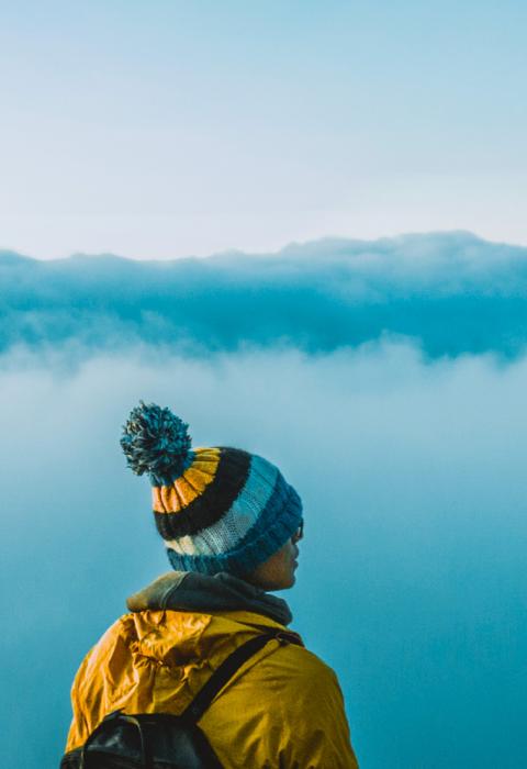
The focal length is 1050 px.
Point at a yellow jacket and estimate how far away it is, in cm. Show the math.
Location: (244, 709)
Edges: (88, 654), (347, 724)
Apparent size = √((347 − 88)² + (724 − 654)²) = 268 px
Actual size ≈ 39.7 cm
Distance = focal length × actual size ÷ apparent size = 1050 × 39.7 ÷ 268 = 155.5 cm
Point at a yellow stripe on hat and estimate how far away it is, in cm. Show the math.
Location: (187, 482)
Edges: (156, 512), (219, 453)
Apparent size = √((219 − 156)² + (512 − 453)²) = 86 px
Actual size ≈ 14.7 cm
Distance = focal length × actual size ÷ apparent size = 1050 × 14.7 ÷ 86 = 179.5 cm
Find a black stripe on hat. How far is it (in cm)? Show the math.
Location: (209, 498)
Edges: (164, 538), (250, 455)
Apparent size = √((250 − 164)² + (538 − 455)²) = 120 px
Actual size ≈ 20.4 cm
Distance = focal length × actual size ÷ apparent size = 1050 × 20.4 ÷ 120 = 178.5 cm
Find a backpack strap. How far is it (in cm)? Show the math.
Location: (232, 670)
Edges: (181, 715), (286, 631)
Apparent size = √((286 − 181)² + (715 − 631)²) = 134 px
Actual size ≈ 19.7 cm
Distance = focal length × actual size ÷ apparent size = 1050 × 19.7 ÷ 134 = 154.4 cm
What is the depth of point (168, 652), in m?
1.58
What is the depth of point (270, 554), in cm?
179.4
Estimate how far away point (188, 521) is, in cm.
176.7
